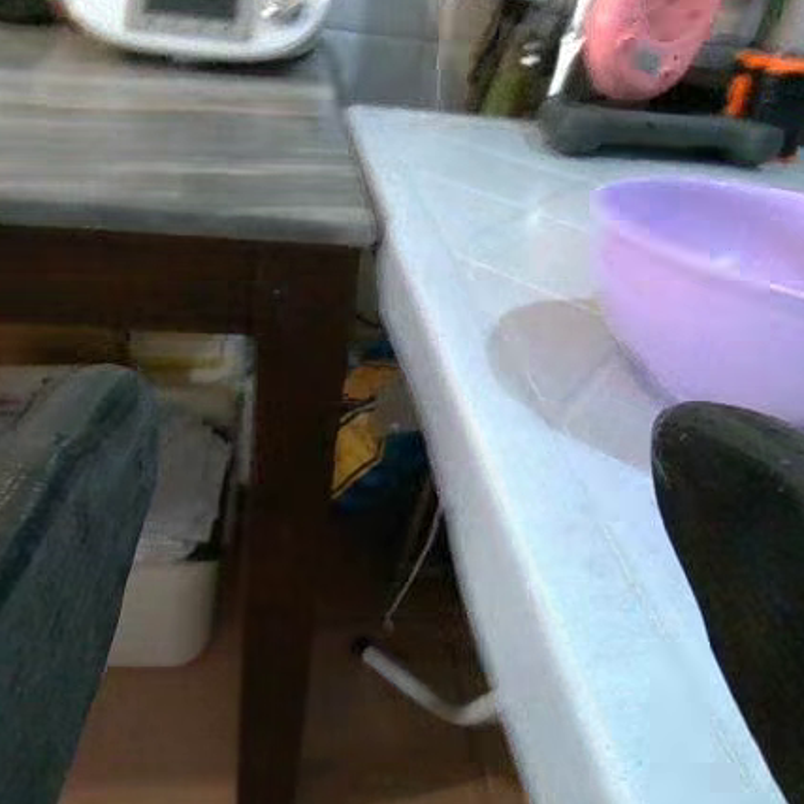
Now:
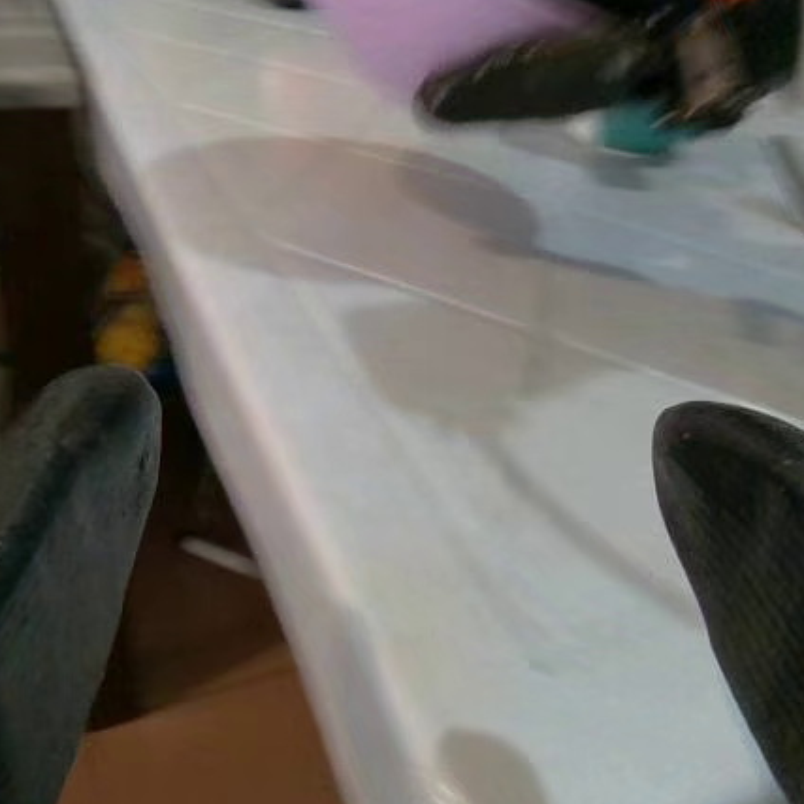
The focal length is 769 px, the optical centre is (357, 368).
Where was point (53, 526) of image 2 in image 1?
on the gripper
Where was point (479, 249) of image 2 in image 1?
hidden
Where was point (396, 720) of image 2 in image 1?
out of view
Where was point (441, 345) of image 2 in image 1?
hidden
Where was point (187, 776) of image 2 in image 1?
out of view
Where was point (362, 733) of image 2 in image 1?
out of view
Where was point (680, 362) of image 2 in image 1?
out of view
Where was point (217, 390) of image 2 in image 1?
[499, 594]
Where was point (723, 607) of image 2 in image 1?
on the gripper
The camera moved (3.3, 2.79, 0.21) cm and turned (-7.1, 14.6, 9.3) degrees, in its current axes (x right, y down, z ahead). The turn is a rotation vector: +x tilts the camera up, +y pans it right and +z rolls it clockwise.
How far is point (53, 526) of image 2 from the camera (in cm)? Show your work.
In image 1: it moves with the camera, so can't triangulate
Estimated depth ≈ 6.7 cm
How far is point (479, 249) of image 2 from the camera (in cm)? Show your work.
In image 1: hidden, so can't triangulate
Estimated depth ≈ 29.0 cm
